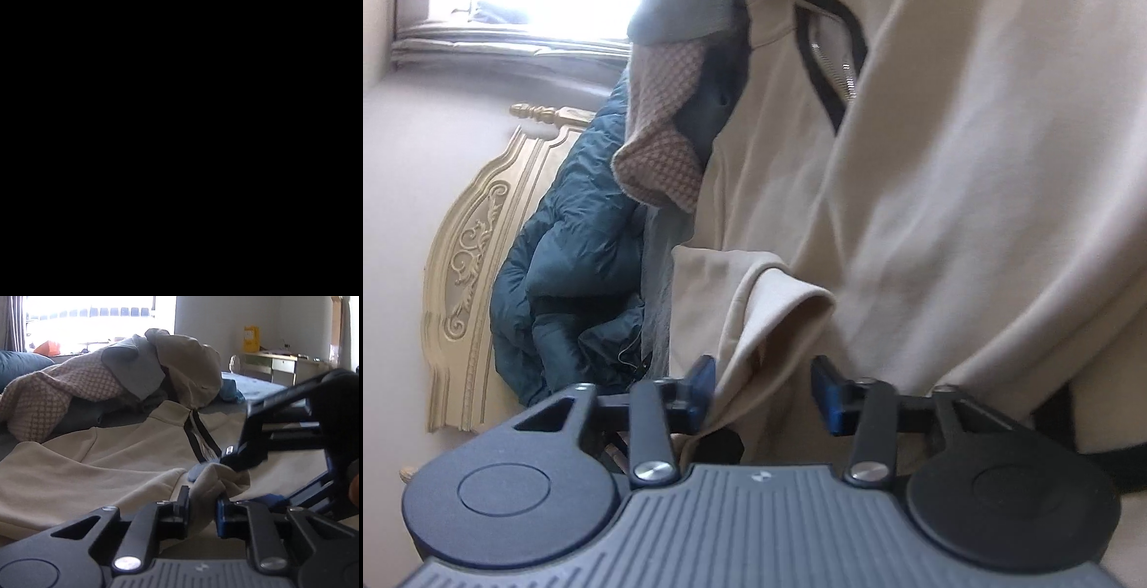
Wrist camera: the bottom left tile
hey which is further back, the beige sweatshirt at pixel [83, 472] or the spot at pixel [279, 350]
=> the spot at pixel [279, 350]
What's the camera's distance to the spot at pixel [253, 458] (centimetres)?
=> 16 centimetres
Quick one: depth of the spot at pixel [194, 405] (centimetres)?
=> 66 centimetres
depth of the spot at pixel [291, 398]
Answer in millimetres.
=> 140 millimetres
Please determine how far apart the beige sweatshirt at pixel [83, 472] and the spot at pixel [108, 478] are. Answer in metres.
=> 0.03 metres
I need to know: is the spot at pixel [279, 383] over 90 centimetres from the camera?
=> yes
